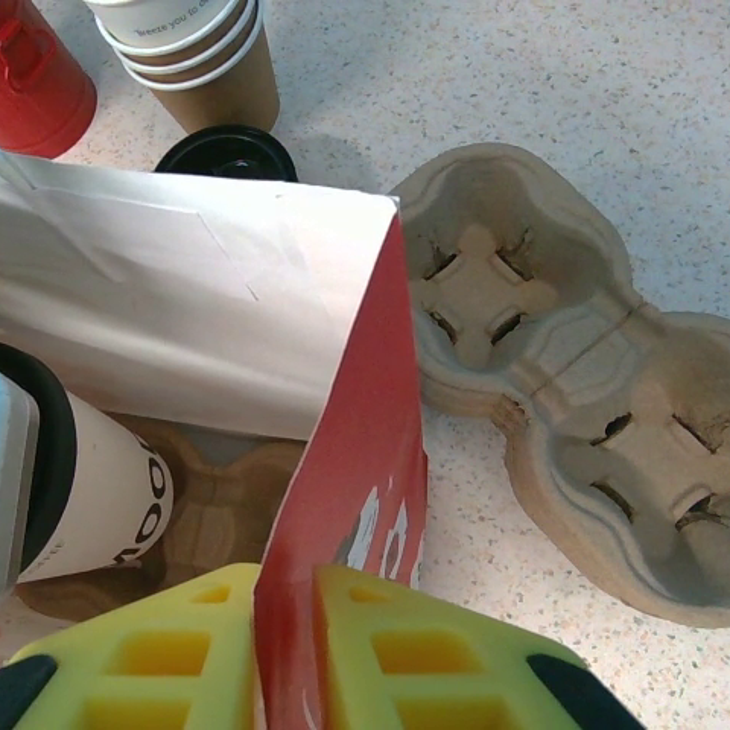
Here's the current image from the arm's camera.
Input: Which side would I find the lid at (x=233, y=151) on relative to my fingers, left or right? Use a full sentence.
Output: In the photo, the lid at (x=233, y=151) is found to the left of the gripper.
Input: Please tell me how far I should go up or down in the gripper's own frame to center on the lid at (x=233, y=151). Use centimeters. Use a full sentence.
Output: In the wrist view, the vertical jog that puts the tool tip in line with the lid at (x=233, y=151) is 3.3 cm up.
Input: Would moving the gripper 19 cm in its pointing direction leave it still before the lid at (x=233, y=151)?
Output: yes
